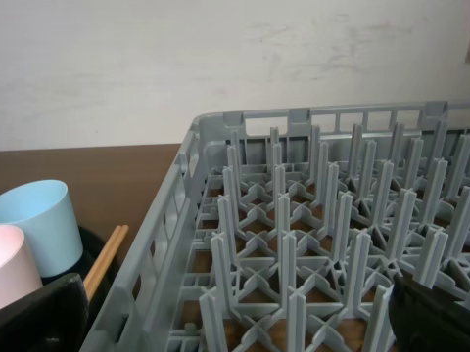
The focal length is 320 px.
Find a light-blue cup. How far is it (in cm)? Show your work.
Pixel: (53, 247)
Edges: (12, 190), (80, 256)
Span in the image = sqrt((80 - 12)**2 + (256 - 190)**2) = 95 px
Physical span ~ 10.0 cm
Distance from the camera = focal length * physical span / span in the image = 320 * 10.0 / 95 = 33.7 cm
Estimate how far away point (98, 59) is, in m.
0.584
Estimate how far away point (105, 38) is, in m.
0.566
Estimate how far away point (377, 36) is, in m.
0.534
